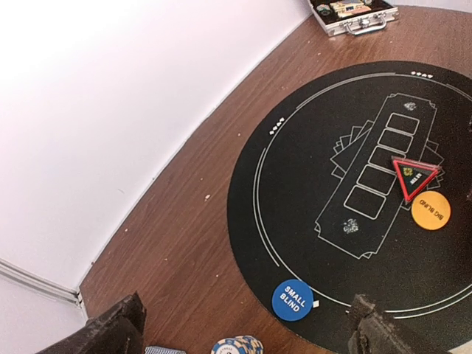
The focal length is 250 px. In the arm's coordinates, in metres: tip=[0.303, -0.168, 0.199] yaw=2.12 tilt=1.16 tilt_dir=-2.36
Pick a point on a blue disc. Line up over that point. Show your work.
Blue disc: pixel (292, 298)
Where the gripper would land: (327, 332)
Gap right in the image ≈ -0.036 m
Gap up in the image ≈ 0.045 m
Image right, in the arm's axes = (cos(yaw), sin(yaw)) = (cos(2.12), sin(2.12)) = (-0.522, 0.853)
Image up, in the arm's axes = (-sin(yaw), cos(yaw)) = (-0.853, -0.522)
Move = gap right · image right + gap up · image up = -0.036 · (-0.522, 0.853) + 0.045 · (-0.853, -0.522) = (-0.020, -0.054) m
New position = tip + move = (0.303, -0.168) + (-0.020, -0.054) = (0.283, -0.222) m
Distance to move = √((-0.020)² + (-0.054)²) = 0.058 m
Lined up before moving (within 0.02 m)? 0.058 ≥ 0.02, so no
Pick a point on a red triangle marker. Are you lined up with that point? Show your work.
Red triangle marker: pixel (415, 175)
Where the gripper would land: (327, 332)
Gap right in the image ≈ 0.144 m
Gap up in the image ≈ 0.155 m
Image right, in the arm's axes = (cos(yaw), sin(yaw)) = (cos(2.12), sin(2.12)) = (-0.522, 0.853)
Image up, in the arm's axes = (-sin(yaw), cos(yaw)) = (-0.853, -0.522)
Move = gap right · image right + gap up · image up = 0.144 · (-0.522, 0.853) + 0.155 · (-0.853, -0.522) = (-0.207, 0.042) m
New position = tip + move = (0.303, -0.168) + (-0.207, 0.042) = (0.096, -0.126) m
Distance to move = √((-0.207)² + 0.042²) = 0.211 m
Lined up (within 0.02 m)? 0.211 ≥ 0.02, so no
